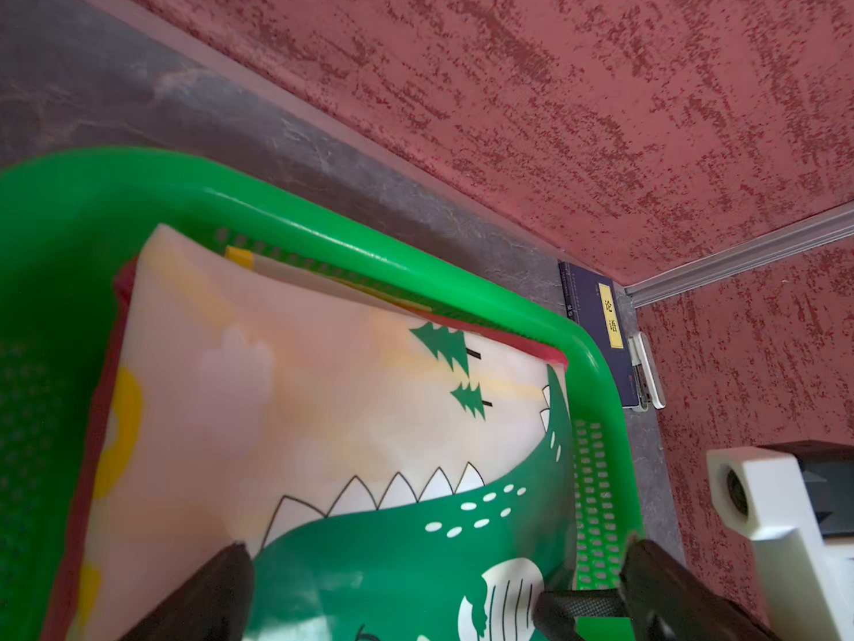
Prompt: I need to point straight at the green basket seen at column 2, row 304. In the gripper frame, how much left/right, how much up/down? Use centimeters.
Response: The alignment correction needed for the green basket seen at column 2, row 304 in the gripper's own frame is 12.5 cm left and 4.7 cm up.

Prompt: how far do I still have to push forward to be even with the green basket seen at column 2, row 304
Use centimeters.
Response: Still 4.1 cm.

